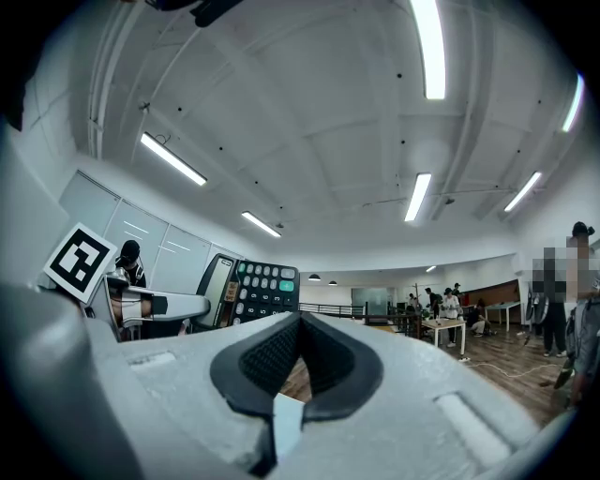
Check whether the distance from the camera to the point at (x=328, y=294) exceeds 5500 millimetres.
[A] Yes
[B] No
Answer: A
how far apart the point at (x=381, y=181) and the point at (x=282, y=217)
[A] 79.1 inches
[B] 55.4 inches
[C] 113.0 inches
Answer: C
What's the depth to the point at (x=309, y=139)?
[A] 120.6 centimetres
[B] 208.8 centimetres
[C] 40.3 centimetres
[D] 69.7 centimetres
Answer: B
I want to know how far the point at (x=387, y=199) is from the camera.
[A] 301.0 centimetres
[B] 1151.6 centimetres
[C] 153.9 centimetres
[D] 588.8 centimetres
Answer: A
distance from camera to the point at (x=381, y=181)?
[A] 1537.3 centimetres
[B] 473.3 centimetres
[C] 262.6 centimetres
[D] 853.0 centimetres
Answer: C
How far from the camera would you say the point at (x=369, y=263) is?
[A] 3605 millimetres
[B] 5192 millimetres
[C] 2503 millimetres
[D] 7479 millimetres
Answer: A
